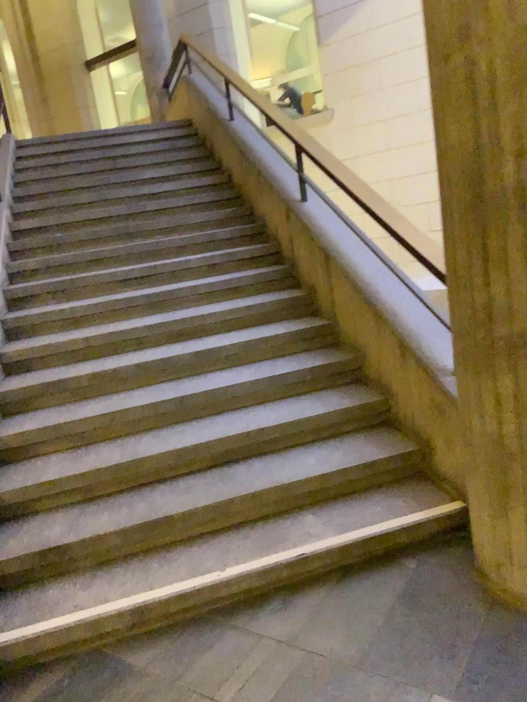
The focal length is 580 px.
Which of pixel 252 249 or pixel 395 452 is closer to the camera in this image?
pixel 395 452

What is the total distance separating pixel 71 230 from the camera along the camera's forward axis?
15.4 feet

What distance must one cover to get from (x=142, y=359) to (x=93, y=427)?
55cm

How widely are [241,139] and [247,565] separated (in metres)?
3.59

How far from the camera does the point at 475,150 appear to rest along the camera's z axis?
1.73m

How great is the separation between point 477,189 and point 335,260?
1703 millimetres

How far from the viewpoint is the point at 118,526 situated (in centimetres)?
243

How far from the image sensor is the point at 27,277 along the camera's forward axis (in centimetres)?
419

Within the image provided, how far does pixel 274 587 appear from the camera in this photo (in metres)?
2.30

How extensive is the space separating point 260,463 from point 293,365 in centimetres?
73

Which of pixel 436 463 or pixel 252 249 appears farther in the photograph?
pixel 252 249

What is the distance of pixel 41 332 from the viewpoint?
362 centimetres

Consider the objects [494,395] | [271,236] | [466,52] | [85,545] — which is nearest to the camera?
[466,52]

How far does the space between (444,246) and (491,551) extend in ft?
3.54

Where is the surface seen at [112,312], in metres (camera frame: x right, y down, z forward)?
(-0.98, -0.20, 3.82)

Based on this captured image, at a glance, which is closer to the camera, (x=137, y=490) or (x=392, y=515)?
(x=392, y=515)

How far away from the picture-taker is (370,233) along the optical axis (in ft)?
9.78

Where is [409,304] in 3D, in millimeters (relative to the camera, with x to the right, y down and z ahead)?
(743, -197, 2947)

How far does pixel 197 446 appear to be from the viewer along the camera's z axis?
2.79 metres

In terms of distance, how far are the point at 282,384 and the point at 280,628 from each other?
1.40 m

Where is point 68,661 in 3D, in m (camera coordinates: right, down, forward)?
(-0.70, 1.15, 2.11)

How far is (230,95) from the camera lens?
15.8ft

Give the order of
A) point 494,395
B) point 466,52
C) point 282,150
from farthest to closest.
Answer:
1. point 282,150
2. point 494,395
3. point 466,52
